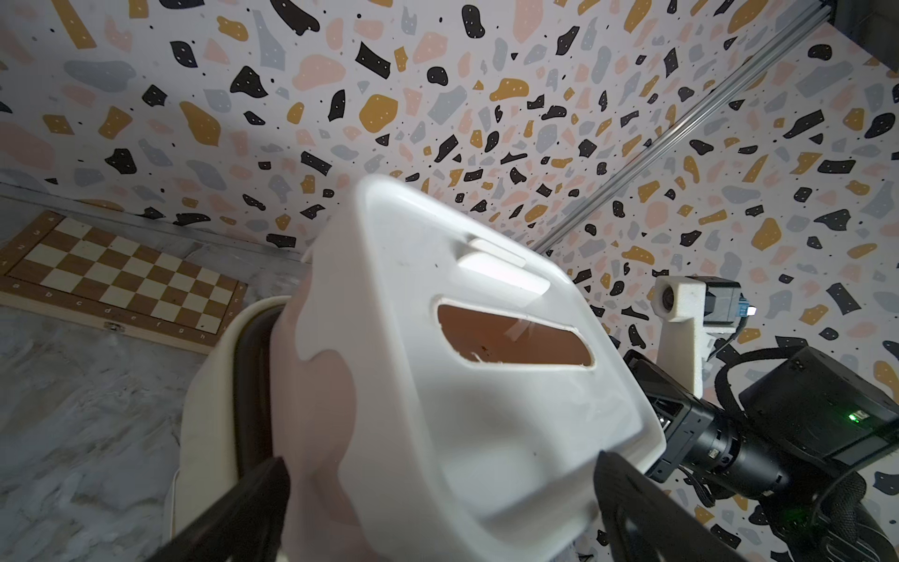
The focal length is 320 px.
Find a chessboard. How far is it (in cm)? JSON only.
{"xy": [76, 274], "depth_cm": 39.2}
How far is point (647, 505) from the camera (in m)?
0.071
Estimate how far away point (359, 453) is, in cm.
9.2
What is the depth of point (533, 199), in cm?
81.7
